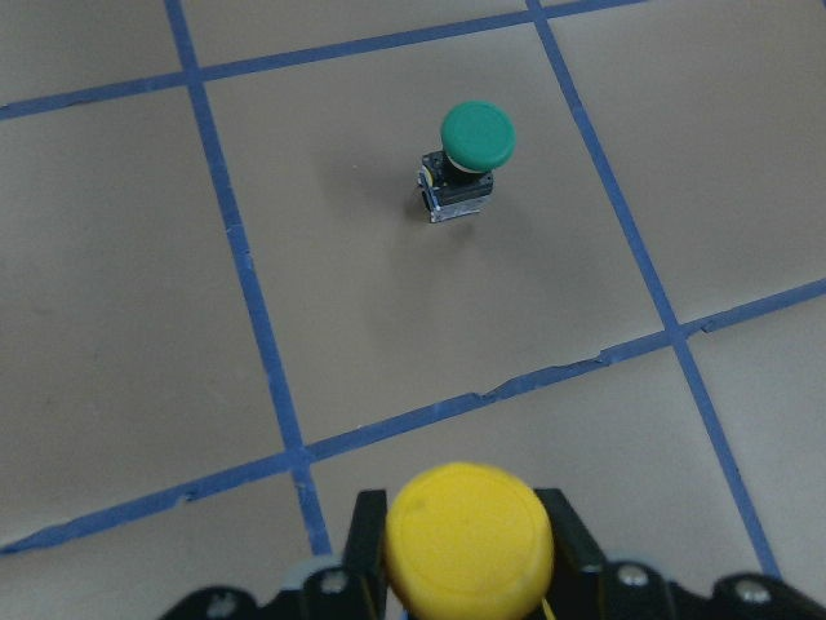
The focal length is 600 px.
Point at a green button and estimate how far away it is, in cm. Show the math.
Location: (478, 132)
Edge pixels: (442, 136), (514, 136)
Span in the image = 514 - 442 = 72 px
Physical span ≈ 3.7 cm
Depth = focal length · physical span / span in the image = 600 · 3.7 / 72 = 30.8 cm
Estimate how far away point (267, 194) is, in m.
0.357
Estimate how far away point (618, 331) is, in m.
0.369
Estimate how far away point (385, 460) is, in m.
0.330
